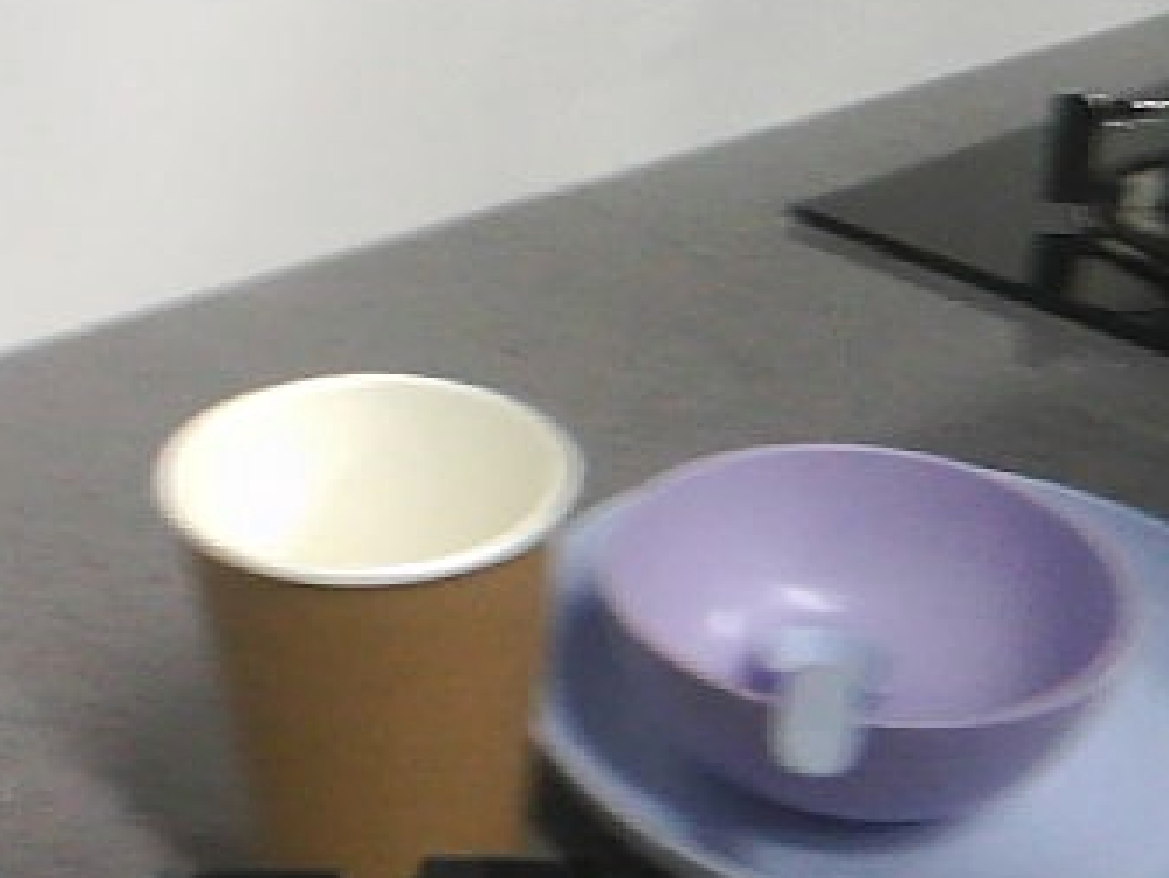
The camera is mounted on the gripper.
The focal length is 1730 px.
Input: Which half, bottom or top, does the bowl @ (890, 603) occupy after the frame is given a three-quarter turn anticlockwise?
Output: bottom
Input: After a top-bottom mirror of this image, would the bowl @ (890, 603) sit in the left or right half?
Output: right
